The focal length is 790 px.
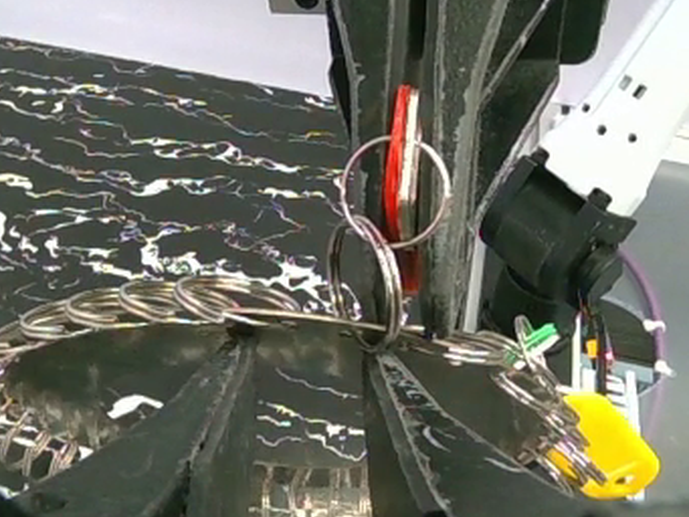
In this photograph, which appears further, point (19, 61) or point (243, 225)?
point (19, 61)

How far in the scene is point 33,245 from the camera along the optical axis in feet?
2.009

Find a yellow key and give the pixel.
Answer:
[609,451]

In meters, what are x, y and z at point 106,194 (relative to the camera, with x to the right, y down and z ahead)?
(-0.202, -0.054, 0.661)

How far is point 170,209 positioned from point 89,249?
77mm

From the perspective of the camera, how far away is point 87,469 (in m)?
0.086

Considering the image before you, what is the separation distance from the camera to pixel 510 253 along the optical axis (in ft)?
1.671

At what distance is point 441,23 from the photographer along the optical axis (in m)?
0.127

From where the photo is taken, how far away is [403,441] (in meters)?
0.095

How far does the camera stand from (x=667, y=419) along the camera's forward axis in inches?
21.87

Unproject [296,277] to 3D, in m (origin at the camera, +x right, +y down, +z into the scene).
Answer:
(-0.038, 0.015, 0.615)

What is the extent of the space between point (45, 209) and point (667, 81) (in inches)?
18.69

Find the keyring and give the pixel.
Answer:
(140, 316)

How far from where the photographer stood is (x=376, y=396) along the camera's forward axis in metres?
0.118

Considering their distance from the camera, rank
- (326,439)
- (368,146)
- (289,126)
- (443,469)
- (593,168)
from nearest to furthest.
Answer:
(443,469) → (368,146) → (593,168) → (326,439) → (289,126)

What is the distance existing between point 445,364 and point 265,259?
0.493 meters

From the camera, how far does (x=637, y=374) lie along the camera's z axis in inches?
22.76

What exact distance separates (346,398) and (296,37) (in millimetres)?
418

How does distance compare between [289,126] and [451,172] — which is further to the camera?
[289,126]
